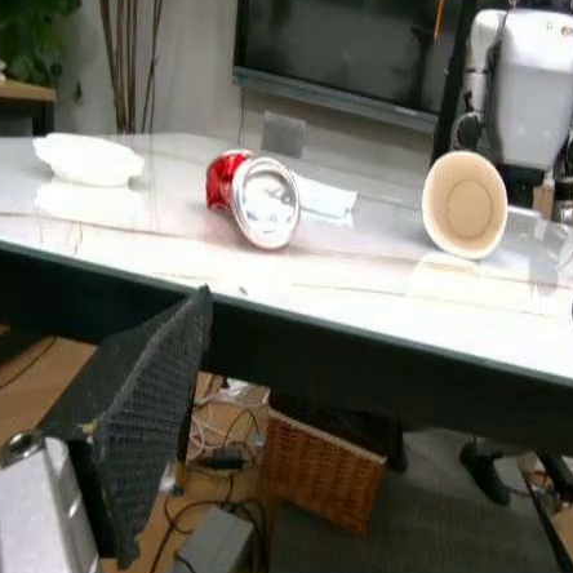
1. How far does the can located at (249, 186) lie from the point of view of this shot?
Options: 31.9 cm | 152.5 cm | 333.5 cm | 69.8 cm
31.9 cm
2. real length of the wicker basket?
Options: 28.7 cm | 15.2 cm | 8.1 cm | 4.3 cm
28.7 cm
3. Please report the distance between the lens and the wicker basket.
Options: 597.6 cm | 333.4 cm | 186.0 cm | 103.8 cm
103.8 cm
